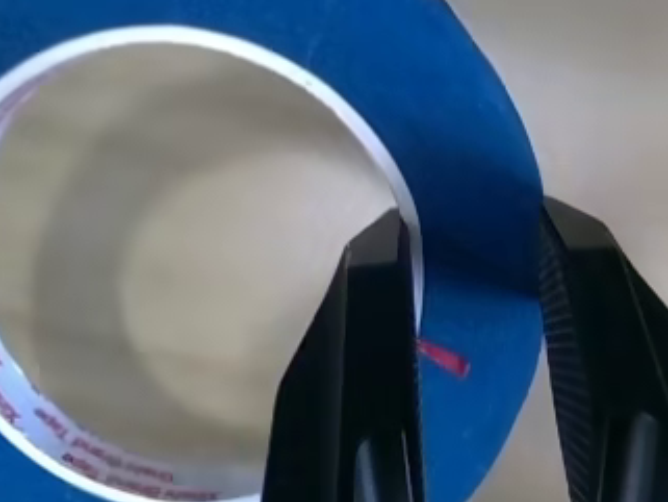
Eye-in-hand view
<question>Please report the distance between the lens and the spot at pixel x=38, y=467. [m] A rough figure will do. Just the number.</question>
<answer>0.15</answer>
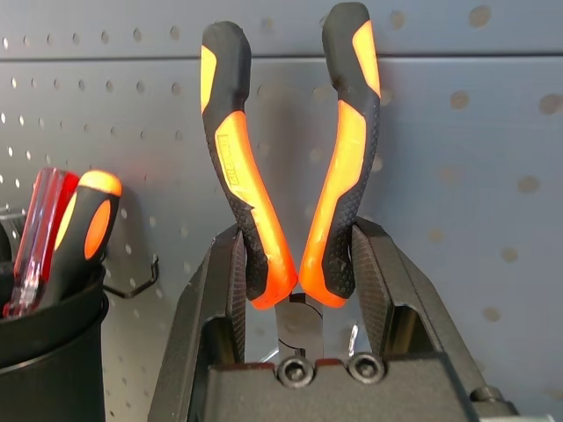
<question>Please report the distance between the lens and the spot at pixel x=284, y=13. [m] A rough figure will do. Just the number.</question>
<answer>0.14</answer>
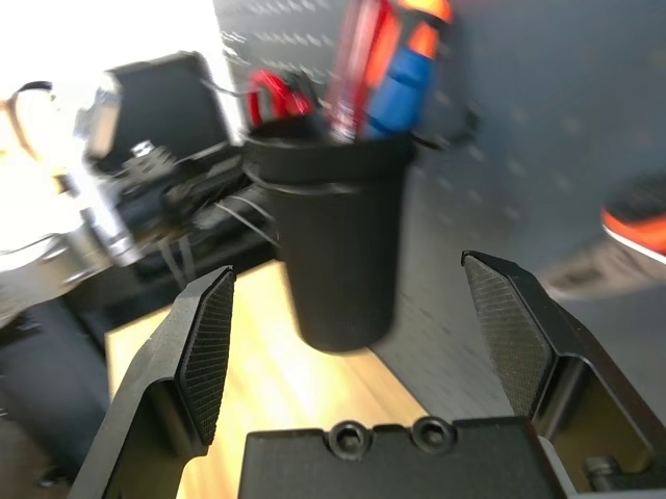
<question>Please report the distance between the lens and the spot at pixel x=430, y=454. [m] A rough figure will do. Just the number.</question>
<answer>0.06</answer>
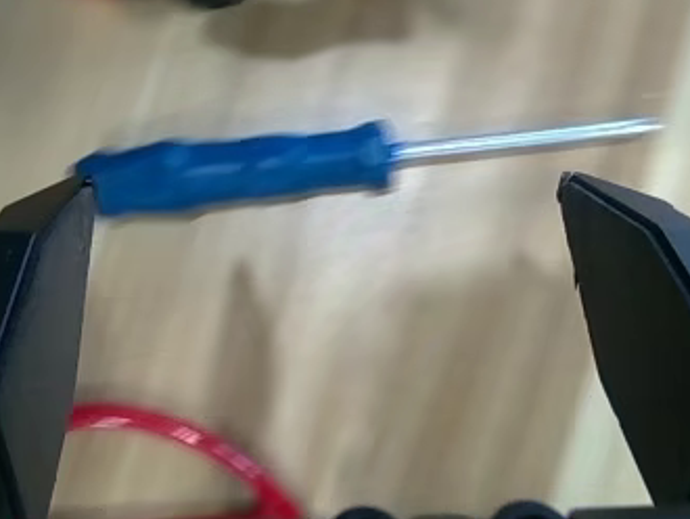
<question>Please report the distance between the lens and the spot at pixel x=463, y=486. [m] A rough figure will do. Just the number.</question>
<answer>0.22</answer>
